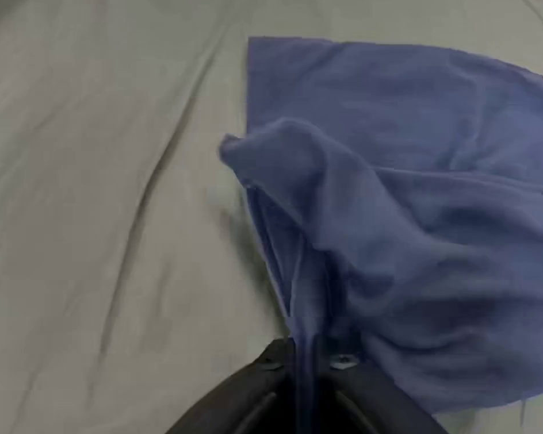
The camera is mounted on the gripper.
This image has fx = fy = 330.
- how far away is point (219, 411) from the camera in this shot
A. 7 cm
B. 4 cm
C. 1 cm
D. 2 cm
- A
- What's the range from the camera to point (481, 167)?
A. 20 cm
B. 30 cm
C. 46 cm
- A
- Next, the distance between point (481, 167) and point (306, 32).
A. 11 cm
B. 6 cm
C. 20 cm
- C
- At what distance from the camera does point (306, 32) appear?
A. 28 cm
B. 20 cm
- A
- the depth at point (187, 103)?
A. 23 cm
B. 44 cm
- A
